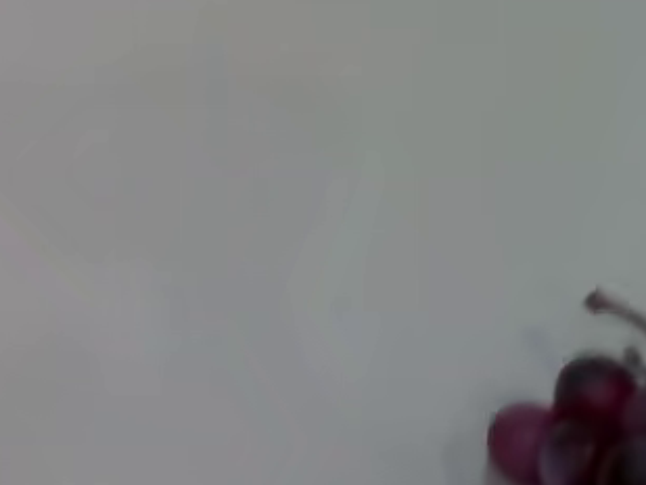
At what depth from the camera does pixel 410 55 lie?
1.038 ft

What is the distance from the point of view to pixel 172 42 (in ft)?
1.05

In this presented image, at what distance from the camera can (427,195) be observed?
28.9 cm

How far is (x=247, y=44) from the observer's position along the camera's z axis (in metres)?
0.32

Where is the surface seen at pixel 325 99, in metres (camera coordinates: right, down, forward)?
(0.000, -0.035, 0.306)

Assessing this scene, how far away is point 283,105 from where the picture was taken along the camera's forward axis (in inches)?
12.01

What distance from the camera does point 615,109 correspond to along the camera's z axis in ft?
1.00

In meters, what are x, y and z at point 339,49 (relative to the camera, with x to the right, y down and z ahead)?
(0.004, -0.049, 0.318)

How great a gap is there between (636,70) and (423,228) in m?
0.08

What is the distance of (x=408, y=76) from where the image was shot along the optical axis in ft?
1.02

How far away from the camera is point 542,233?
0.931 feet

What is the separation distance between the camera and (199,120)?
30.4 centimetres

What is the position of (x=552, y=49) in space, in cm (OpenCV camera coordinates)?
(5.9, -4.9, 31.8)
